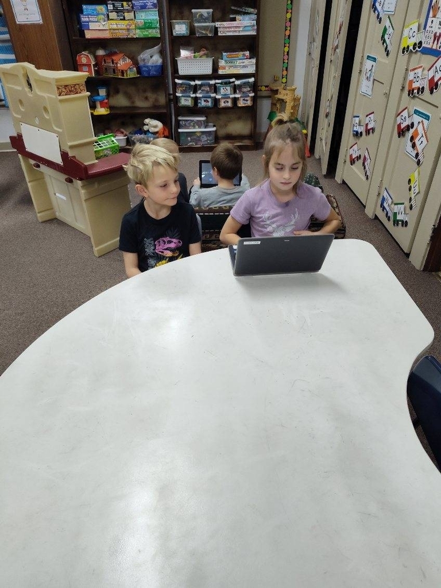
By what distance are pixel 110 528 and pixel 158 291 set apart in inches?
24.5

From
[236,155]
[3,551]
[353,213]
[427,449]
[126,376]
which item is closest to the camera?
[3,551]

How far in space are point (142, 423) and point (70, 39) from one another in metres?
4.26

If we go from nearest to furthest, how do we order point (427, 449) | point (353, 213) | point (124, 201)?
point (427, 449)
point (124, 201)
point (353, 213)

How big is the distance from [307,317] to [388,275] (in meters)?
0.35

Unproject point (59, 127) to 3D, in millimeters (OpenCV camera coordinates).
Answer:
(-931, -961, 2342)

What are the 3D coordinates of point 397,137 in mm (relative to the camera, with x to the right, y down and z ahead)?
(1170, -1034, 2676)

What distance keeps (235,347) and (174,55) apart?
13.5 ft

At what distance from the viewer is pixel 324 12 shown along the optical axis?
3.74 metres

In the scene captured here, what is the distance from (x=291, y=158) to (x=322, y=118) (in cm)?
304

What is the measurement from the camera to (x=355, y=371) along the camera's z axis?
0.90m

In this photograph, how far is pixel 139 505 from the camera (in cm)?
66

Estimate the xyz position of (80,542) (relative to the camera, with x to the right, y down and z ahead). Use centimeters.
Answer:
(-21, 38, 62)

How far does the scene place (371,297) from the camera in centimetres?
113

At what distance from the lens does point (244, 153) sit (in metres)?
4.49

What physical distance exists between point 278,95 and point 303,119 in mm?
615

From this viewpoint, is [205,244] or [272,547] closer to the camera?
[272,547]

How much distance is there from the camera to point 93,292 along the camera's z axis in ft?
7.68

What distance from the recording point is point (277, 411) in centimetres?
81

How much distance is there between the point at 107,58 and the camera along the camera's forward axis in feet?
13.3

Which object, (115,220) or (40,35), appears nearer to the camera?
(115,220)

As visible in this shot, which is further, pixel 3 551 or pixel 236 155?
pixel 236 155

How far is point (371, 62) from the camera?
3.01 metres
